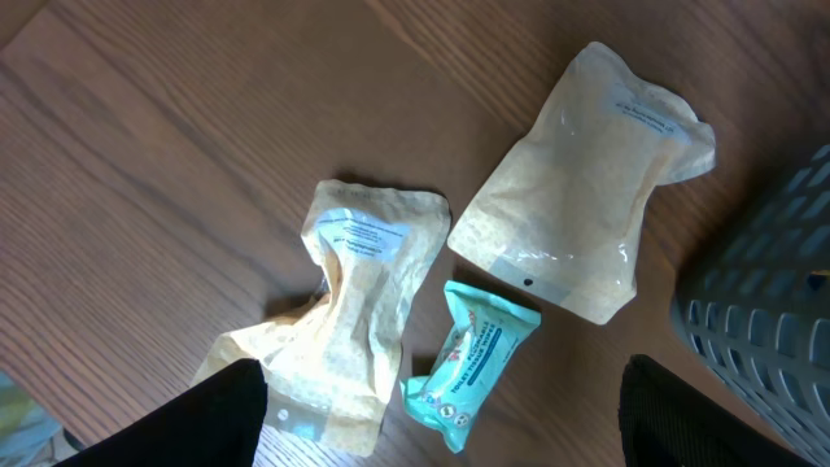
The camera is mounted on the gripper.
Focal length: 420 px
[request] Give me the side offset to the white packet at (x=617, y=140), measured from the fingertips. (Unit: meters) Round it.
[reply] right: 0.16
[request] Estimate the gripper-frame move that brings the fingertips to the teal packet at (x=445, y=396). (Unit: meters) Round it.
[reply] right: 0.02; down: 0.18; forward: 0.17
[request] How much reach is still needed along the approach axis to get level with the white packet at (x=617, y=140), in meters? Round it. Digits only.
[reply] 0.25
